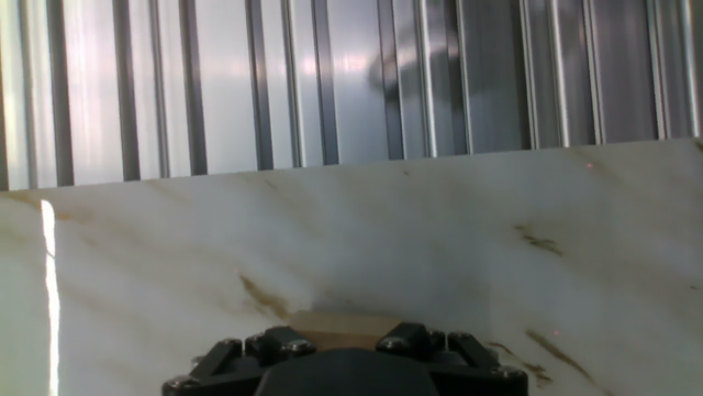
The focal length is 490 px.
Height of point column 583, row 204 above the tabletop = 0 millimetres.
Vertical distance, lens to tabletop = 297 millimetres.
